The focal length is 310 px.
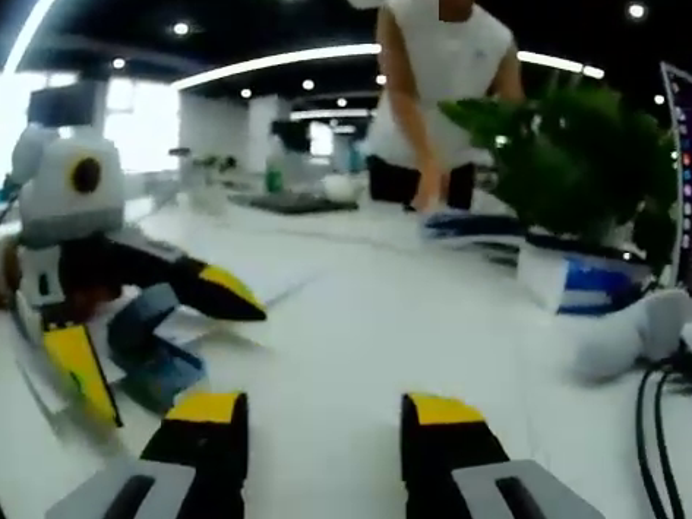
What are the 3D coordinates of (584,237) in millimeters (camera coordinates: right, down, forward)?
(282, -24, 286)

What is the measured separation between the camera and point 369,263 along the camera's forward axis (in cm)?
36.7

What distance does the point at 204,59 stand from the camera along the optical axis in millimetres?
3788

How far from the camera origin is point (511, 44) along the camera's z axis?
0.68 meters

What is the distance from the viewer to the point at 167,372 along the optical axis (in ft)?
0.43

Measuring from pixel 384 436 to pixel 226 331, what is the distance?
126 mm

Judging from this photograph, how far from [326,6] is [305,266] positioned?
364.5 cm

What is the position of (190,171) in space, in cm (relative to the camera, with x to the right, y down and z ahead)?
(-41.6, -23.9, 74.4)

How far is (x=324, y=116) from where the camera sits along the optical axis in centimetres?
526.1

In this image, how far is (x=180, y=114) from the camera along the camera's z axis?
4424 millimetres

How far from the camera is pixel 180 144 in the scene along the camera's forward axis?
178.90 inches

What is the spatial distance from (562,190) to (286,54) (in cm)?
454.2

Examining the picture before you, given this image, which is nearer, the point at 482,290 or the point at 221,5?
the point at 482,290

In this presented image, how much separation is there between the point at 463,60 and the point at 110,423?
98.0 cm

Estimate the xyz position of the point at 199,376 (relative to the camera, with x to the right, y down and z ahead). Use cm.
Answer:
(-7.0, 5.8, 13.2)

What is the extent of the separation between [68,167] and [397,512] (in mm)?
231

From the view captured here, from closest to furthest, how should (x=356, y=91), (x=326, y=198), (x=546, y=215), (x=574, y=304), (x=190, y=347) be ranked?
1. (x=190, y=347)
2. (x=574, y=304)
3. (x=546, y=215)
4. (x=326, y=198)
5. (x=356, y=91)

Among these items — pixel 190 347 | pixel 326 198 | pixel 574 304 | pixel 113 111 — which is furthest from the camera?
pixel 113 111

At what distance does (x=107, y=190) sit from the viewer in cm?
15.1

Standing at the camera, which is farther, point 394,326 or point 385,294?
point 385,294

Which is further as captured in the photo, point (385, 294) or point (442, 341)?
point (385, 294)

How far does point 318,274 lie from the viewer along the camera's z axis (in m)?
0.32

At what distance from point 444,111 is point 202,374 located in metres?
0.42
